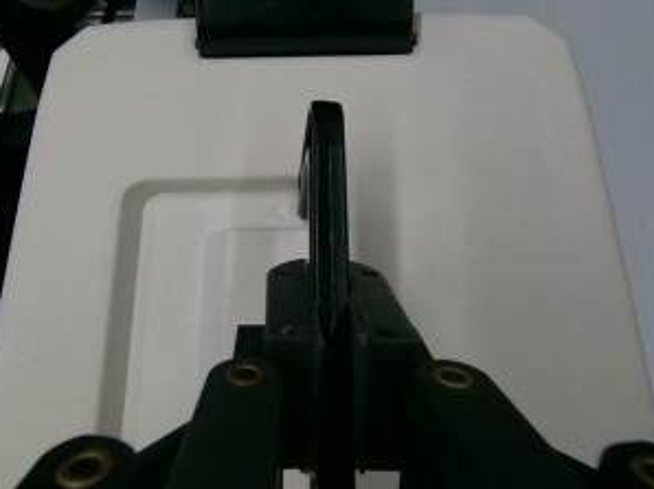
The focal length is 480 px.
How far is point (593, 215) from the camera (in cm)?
13.3
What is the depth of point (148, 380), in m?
0.130
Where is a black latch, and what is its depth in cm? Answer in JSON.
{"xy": [246, 27], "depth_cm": 16.4}
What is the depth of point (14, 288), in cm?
14.0
